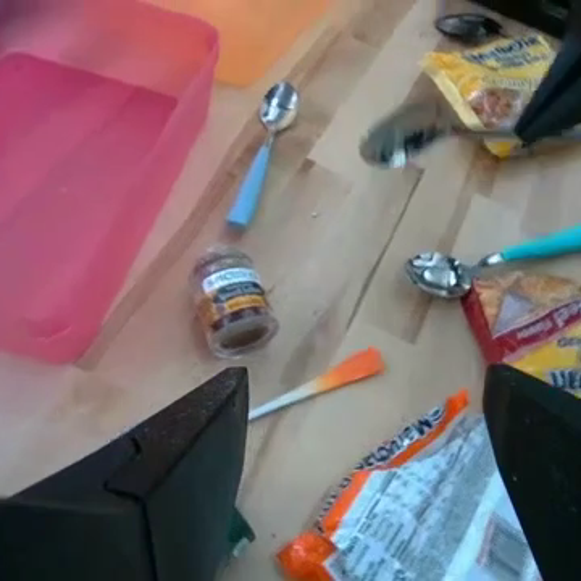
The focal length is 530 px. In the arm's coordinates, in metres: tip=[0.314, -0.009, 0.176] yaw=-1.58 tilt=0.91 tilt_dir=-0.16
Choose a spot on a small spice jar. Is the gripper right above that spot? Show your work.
Small spice jar: pixel (231, 305)
Spot straight below the gripper: (272, 522)
Gap right in the image: about -0.031 m
Gap up in the image: about 0.104 m
Image right, in the arm's axes = (cos(yaw), sin(yaw)) = (cos(-1.58), sin(-1.58)) = (-0.009, -1.000)
Image up, in the arm's axes = (-sin(yaw), cos(yaw)) = (1.000, -0.009)
Move = gap right * image right + gap up * image up = -0.031 * (-0.009, -1.000) + 0.104 * (1.000, -0.009) = (0.104, 0.030) m
New position = tip + move = (0.314, -0.009) + (0.104, 0.030) = (0.418, 0.021) m
Distance to move = sqrt(0.104^2 + 0.030^2) = 0.108 m
Lined up (within 0.02 m)? 0.108 >= 0.02, so no
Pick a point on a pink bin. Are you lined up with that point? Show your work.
Pink bin: pixel (2, 120)
Spot straight below the gripper: (272, 522)
Gap right in the image: about -0.208 m
Gap up in the image: about 0.264 m
Image right, in the arm's axes = (cos(yaw), sin(yaw)) = (cos(-1.58), sin(-1.58)) = (-0.009, -1.000)
Image up, in the arm's axes = (-sin(yaw), cos(yaw)) = (1.000, -0.009)
Move = gap right * image right + gap up * image up = -0.208 * (-0.009, -1.000) + 0.264 * (1.000, -0.009) = (0.266, 0.206) m
New position = tip + move = (0.314, -0.009) + (0.266, 0.206) = (0.580, 0.197) m
Distance to move = sqrt(0.266^2 + 0.206^2) = 0.336 m
Lined up (within 0.02 m)? 0.336 >= 0.02, so no
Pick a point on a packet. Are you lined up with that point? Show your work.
Packet: pixel (572, 331)
Spot straight below the gripper: (272, 522)
Gap right in the image: about 0.173 m
Gap up in the image: about 0.105 m
Image right, in the arm's axes = (cos(yaw), sin(yaw)) = (cos(-1.58), sin(-1.58)) = (-0.009, -1.000)
Image up, in the arm's axes = (-sin(yaw), cos(yaw)) = (1.000, -0.009)
Move = gap right * image right + gap up * image up = 0.173 * (-0.009, -1.000) + 0.105 * (1.000, -0.009) = (0.103, -0.174) m
New position = tip + move = (0.314, -0.009) + (0.103, -0.174) = (0.417, -0.183) m
Distance to move = sqrt(0.103^2 + (-0.174)^2) = 0.202 m
Lined up (within 0.02 m)? 0.202 >= 0.02, so no
